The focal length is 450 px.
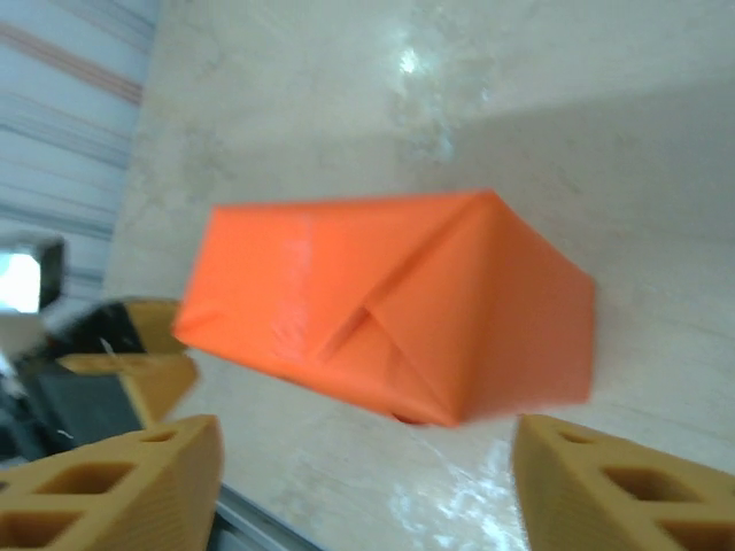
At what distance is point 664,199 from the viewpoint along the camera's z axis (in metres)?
0.235

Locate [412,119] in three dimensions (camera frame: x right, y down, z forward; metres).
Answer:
(0.037, -0.117, 0.347)

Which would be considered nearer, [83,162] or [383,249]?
[383,249]

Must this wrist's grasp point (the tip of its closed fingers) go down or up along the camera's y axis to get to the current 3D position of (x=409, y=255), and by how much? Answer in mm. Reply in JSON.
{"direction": "up", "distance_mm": 39}

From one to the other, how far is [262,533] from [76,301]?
489mm

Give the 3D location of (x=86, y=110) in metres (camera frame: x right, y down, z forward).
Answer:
(-0.411, -0.239, 0.662)

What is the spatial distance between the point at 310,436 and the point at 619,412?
0.224 m

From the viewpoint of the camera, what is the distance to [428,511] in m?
0.288

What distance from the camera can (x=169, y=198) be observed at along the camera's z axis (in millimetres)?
570

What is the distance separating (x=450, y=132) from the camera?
0.324 metres

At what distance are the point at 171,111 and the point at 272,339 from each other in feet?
1.785

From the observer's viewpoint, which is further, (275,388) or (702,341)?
(275,388)

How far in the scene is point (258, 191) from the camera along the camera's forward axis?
1.492ft

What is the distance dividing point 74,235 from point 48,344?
1.522 ft

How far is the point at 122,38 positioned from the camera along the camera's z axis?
2.257 feet

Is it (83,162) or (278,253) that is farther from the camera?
(83,162)

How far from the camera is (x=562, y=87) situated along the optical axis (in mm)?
279

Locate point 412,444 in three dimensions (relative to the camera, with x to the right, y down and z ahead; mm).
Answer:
(32, 115, 303)

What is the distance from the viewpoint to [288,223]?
0.180 meters

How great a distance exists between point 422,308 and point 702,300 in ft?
0.553

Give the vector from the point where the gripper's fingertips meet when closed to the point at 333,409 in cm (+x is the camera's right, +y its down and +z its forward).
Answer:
(-2.5, 7.2, 25.6)

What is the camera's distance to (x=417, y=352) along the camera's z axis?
13.4 centimetres

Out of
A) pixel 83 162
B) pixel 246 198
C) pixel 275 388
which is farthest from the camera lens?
pixel 83 162

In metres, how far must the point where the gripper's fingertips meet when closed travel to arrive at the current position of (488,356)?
0.057

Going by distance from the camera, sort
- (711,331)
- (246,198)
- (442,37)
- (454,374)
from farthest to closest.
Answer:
1. (246,198)
2. (442,37)
3. (711,331)
4. (454,374)

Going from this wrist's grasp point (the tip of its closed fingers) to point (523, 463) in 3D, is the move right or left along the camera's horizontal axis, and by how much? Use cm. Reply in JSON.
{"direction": "right", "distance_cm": 3.1}

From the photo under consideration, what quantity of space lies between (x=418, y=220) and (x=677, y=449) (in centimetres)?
18.2
